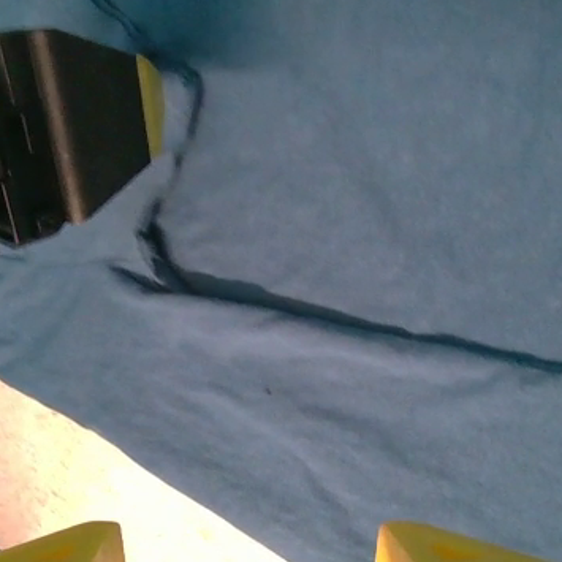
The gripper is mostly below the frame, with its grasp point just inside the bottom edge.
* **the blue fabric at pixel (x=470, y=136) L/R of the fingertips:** right
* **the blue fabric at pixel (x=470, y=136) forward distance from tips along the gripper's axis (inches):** 5
